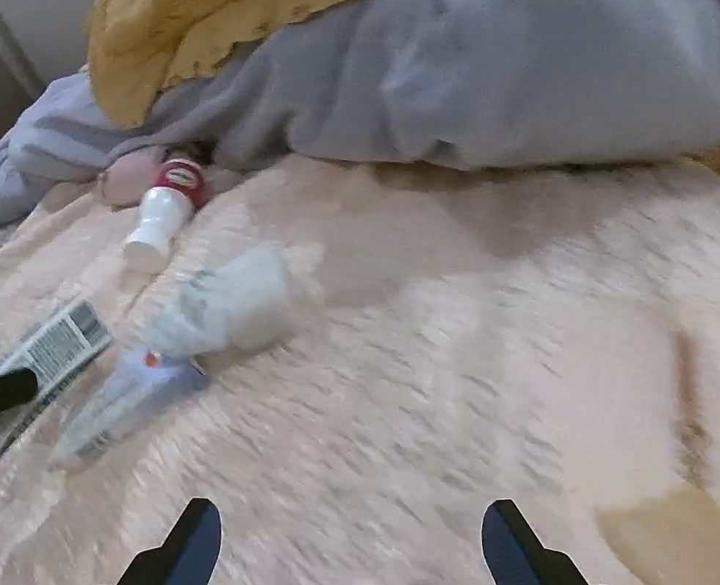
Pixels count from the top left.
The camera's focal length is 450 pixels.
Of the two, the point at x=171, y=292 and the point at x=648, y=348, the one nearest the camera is the point at x=648, y=348.
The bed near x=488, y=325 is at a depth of twenty centimetres.
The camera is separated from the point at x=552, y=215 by twenty-three centimetres.
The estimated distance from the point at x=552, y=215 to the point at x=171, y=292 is twenty-four centimetres.
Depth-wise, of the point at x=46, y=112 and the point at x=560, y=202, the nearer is the point at x=560, y=202.
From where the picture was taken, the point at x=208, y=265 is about thirty centimetres away.
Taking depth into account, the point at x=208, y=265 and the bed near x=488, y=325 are nineteen centimetres apart.
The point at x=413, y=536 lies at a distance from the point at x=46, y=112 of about seventy-eight centimetres.
